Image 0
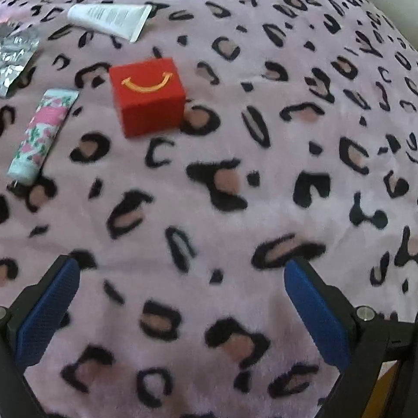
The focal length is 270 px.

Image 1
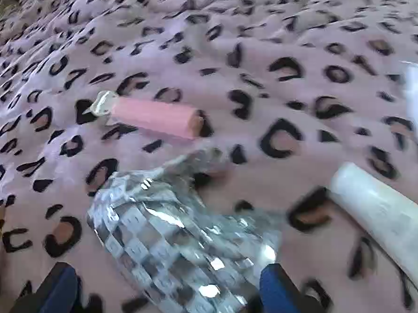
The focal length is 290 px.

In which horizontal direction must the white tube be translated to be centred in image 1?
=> left
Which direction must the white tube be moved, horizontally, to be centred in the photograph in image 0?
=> right
